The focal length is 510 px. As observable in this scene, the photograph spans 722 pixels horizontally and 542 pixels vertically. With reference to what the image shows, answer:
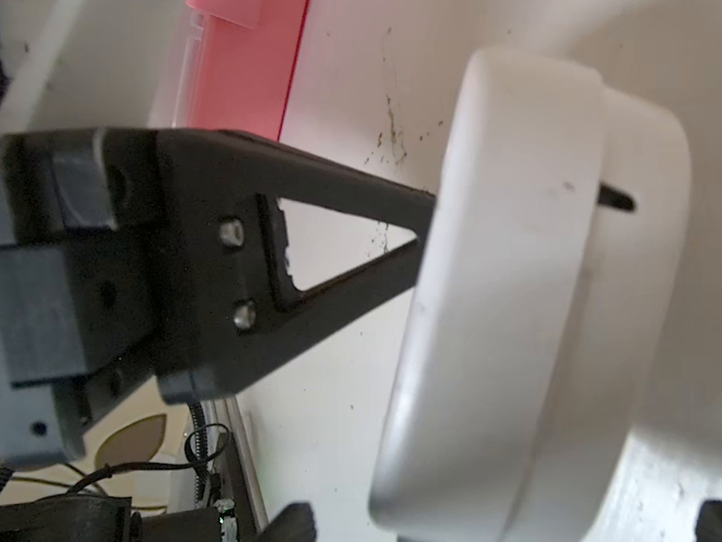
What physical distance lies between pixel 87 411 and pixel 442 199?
0.348ft

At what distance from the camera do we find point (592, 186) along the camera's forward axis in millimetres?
75

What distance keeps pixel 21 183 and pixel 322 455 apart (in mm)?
201

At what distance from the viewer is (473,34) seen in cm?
19.0

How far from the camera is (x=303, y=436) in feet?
1.05

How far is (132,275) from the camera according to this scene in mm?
144

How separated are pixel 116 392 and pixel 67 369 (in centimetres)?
1.6

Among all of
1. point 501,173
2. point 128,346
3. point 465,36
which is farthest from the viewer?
point 465,36

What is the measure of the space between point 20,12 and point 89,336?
8.5 cm

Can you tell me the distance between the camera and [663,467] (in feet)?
0.35

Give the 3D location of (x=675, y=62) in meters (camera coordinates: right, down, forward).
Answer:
(0.075, -0.047, 0.107)

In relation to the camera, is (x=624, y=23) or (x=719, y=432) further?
(x=624, y=23)

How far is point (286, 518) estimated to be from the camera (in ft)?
0.31

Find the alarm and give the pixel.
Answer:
[515,286]

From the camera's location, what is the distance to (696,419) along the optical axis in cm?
10.0

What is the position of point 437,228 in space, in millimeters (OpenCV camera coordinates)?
(13, -6, 83)

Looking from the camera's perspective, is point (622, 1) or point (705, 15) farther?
point (622, 1)

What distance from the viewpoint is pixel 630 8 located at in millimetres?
121
